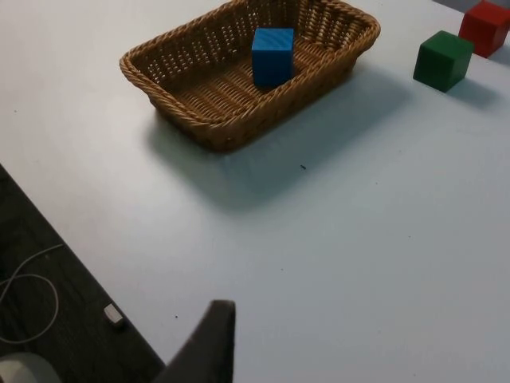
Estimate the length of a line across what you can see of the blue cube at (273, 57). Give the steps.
Real size: about 5.0 cm
Opposite edges: (252, 57), (292, 57)
Apparent size = 292 - 252 = 40 px
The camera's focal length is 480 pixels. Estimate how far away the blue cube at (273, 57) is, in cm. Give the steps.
Distance = focal length * real size / apparent size = 480 * 5.0 / 40 = 60.0 cm
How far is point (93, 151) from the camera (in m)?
0.576
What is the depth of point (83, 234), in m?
0.493
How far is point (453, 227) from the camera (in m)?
0.484
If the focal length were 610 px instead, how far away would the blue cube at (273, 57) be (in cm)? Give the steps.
Distance = focal length * real size / apparent size = 610 * 5.0 / 40 = 76.2 cm
